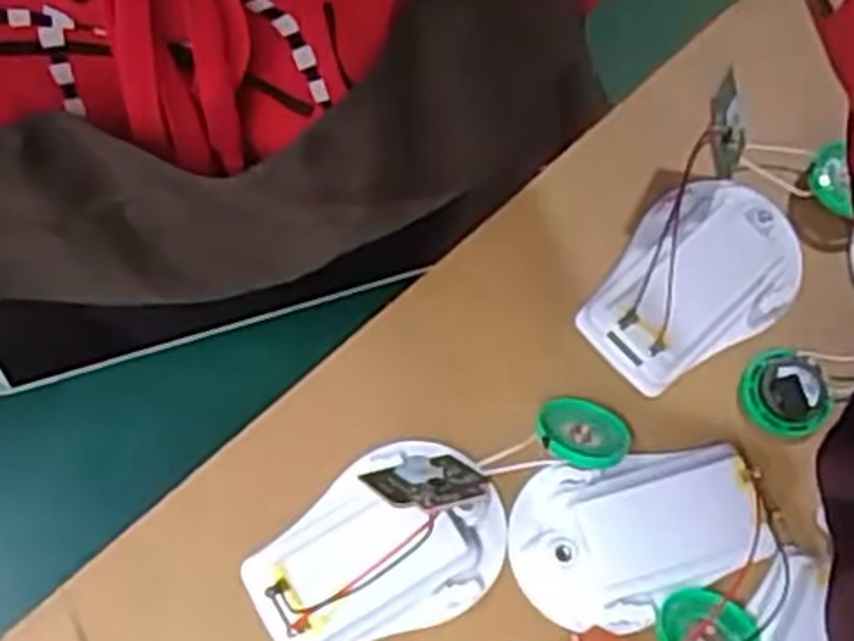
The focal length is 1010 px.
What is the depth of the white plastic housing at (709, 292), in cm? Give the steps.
Endpoints: (772, 202), (611, 366)
Physical size ≈ 7.5 cm
Apparent size = √((772 − 611)² + (366 − 202)²) = 230 px
Depth = focal length × physical size / apparent size = 1010 × 7.5 / 230 = 32.9 cm
